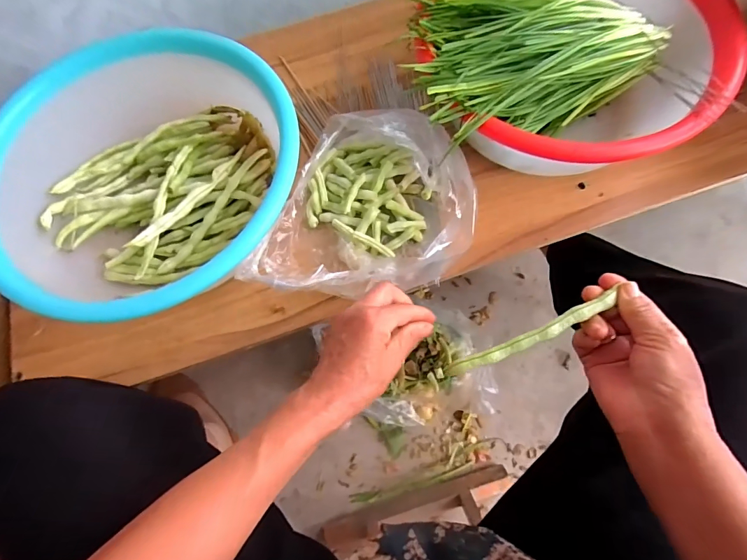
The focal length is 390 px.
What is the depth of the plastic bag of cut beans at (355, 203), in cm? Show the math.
Opposite edges: (264, 238), (473, 236)
Actual size ≈ 24.9 cm
Size in pixels = √((473 - 264)² + (238 - 236)²) = 209 px
Distance from the camera = focal length × actual size / size in pixels = 390 × 24.9 / 209 = 46.5 cm
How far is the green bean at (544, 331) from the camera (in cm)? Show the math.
Opposite edges: (450, 375), (616, 296)
Actual size ≈ 15.7 cm
Size in pixels = √((616 - 450)² + (375 - 296)²) = 184 px
Distance from the camera = focal length × actual size / size in pixels = 390 × 15.7 / 184 = 33.3 cm
